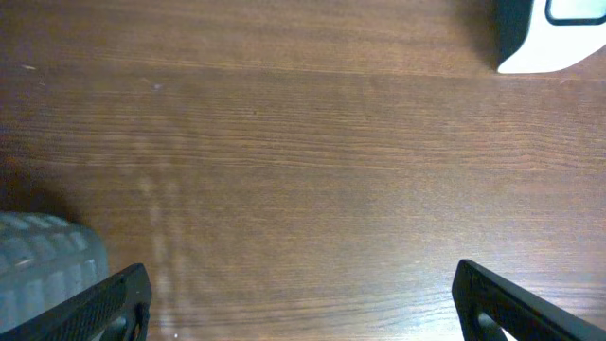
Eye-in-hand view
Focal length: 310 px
> the camera and point (76, 62) less than 10cm apart?
[1] Yes
[2] No
[2] No
> Based on this photo, what's the distance between the scanner @ (555, 38) and point (247, 289)?
[1] 39.5cm
[2] 18.0cm
[1] 39.5cm
> Is it the case that point (509, 146) lies farther from the camera than the scanner @ (555, 38)?
[1] No
[2] Yes
[2] Yes
> Checking: how far is point (587, 314) from my camera right now?
[1] 34.6cm
[2] 22.3cm
[3] 83.6cm
[4] 53.8cm
[1] 34.6cm
> Camera distance of point (247, 289)?
[1] 31.7cm
[2] 21.8cm
[3] 66.9cm
[4] 46.0cm
[1] 31.7cm
